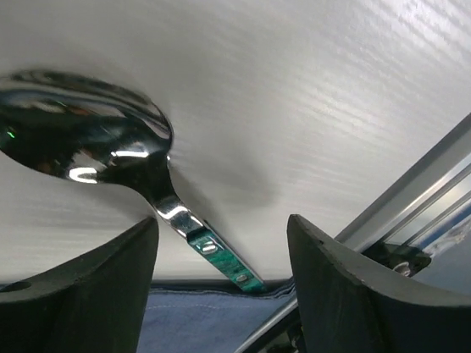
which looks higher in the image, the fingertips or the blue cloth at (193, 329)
the fingertips

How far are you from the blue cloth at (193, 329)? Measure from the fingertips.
5.1 inches

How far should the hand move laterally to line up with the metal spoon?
1.6 inches to the left

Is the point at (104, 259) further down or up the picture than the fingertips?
down

